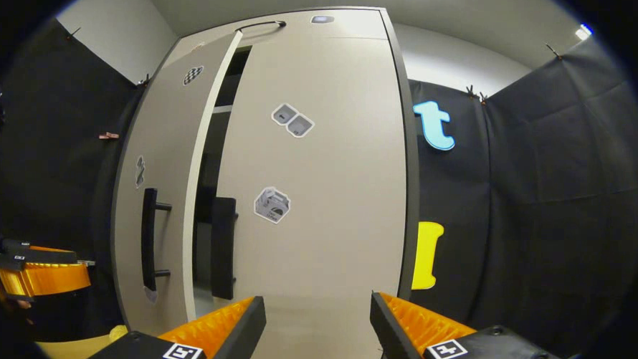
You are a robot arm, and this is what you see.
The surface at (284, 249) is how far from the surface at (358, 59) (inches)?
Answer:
13
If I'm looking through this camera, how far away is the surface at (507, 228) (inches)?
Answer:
28
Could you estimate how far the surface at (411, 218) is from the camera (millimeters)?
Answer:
258
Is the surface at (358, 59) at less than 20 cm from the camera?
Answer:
No
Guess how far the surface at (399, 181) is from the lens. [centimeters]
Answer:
27
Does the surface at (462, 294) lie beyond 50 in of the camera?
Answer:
No
